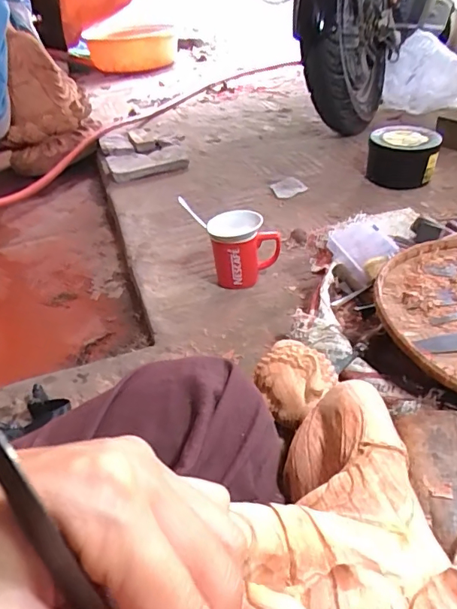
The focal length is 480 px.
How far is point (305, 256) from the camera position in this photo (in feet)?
2.787

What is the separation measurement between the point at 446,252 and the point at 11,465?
61.9cm

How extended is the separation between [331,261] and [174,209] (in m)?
0.467

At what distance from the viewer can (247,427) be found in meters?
0.346

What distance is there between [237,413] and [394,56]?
4.813 feet

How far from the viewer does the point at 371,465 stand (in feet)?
0.902

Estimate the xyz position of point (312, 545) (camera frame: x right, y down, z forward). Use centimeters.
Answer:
(3.7, 10.6, 21.1)

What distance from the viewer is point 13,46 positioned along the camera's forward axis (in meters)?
1.413

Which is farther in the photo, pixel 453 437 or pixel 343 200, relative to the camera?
pixel 343 200

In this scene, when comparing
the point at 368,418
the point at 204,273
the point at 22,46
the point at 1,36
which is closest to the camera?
the point at 368,418

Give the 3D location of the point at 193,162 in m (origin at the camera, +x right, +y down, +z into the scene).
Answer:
(-0.099, -0.404, 1.364)

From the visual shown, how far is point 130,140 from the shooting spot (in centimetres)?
145.8

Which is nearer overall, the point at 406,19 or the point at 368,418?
the point at 368,418

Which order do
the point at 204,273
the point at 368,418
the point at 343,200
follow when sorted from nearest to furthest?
the point at 368,418 < the point at 204,273 < the point at 343,200

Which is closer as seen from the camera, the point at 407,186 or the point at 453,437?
the point at 453,437

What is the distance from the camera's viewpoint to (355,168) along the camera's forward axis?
3.751ft

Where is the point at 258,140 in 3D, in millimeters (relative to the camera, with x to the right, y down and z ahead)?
(89, -480, 1404)

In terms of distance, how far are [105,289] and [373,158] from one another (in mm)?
649

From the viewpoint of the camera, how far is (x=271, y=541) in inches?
8.17

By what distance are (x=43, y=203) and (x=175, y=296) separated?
715mm

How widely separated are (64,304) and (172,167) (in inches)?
21.71

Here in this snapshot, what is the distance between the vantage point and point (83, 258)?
3.364 feet

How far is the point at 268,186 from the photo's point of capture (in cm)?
112.5
